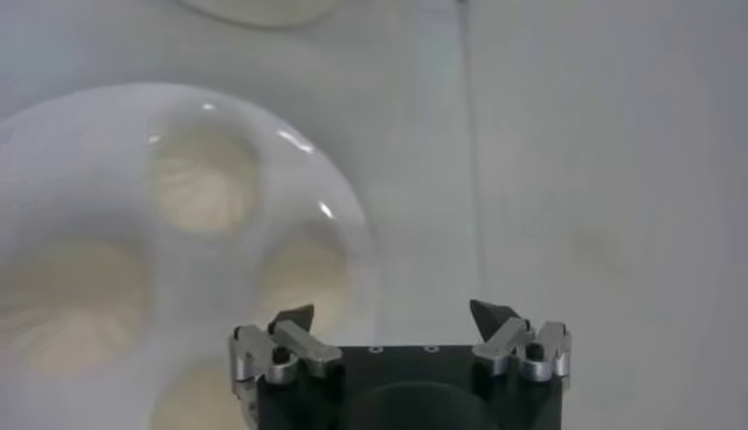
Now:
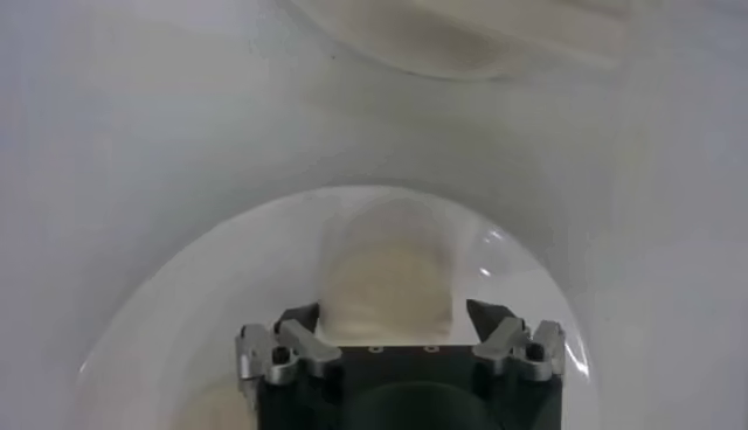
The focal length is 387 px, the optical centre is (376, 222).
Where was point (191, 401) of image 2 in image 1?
[13, 272]
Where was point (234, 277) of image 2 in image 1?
[54, 161]
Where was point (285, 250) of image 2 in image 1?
[104, 141]
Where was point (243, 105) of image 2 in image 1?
[49, 27]
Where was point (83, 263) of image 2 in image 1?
out of view
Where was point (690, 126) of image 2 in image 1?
[409, 85]
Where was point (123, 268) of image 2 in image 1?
out of view
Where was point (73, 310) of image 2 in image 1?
out of view
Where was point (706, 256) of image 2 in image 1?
[431, 169]
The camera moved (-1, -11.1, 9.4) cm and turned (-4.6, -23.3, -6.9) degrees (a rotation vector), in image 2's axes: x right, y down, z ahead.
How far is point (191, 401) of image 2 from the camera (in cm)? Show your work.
Same point in image 1: (13, 272)
Lens distortion: small
Without the rotation = (13, 272) rotated by (4.6, 23.3, 6.9) degrees = (236, 207)
Parallax in y = 207 - 401 = -194 px
Pixels from centre = 207 - 222 = -15 px
Depth = (focal length * move down - pixels from centre * move ahead) / parallax = (387 * (-11.1) - (-15) * 9.4) / (-194) = (-4295.7 - (-141)) / (-194) = -4154.7 / (-194) = 21.4 cm
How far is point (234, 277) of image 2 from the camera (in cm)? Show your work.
Same point in image 1: (54, 161)
Lens distortion: small
Without the rotation = (54, 161) rotated by (4.6, 23.3, 6.9) degrees = (267, 121)
Parallax in y = 121 - 277 = -156 px
Pixels from centre = 121 - 222 = -101 px
Depth = (focal length * move down - pixels from centre * move ahead) / parallax = (387 * (-11.1) - (-101) * 9.4) / (-156) = (-4295.7 - (-949.4)) / (-156) = -3346.3 / (-156) = 21.5 cm
